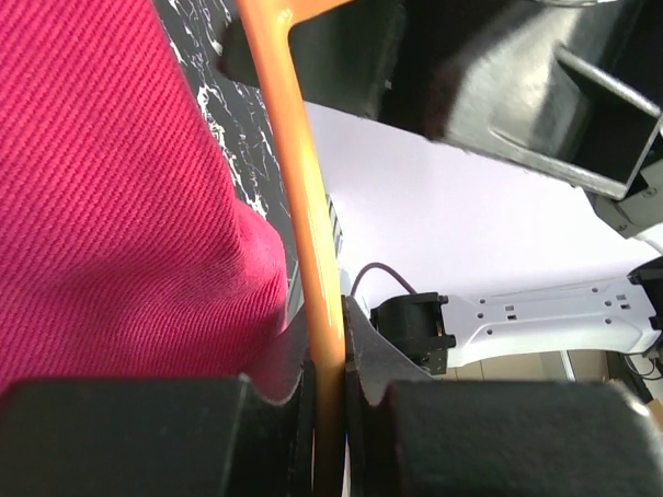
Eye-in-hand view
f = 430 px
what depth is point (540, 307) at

~41.2 cm

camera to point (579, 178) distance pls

~10.5 cm

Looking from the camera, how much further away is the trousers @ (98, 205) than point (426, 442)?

~5.0 cm

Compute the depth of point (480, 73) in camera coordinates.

~7.4 cm

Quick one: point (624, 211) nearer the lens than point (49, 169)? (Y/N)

N

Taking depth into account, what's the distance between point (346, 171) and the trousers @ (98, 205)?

~60.9 cm

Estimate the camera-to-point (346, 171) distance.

~68.0 cm

